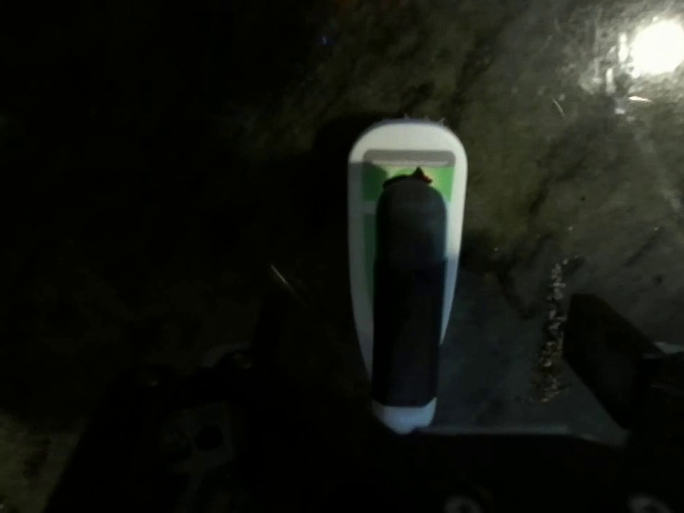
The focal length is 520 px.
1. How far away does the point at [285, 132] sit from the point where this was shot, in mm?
198 mm.
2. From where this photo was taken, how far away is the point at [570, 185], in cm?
19.9 cm.
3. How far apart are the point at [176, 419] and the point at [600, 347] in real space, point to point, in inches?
4.3 in.
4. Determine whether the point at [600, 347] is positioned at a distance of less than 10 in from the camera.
Yes.
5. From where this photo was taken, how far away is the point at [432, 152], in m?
0.167 m.
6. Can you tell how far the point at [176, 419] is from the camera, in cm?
10.6 cm.
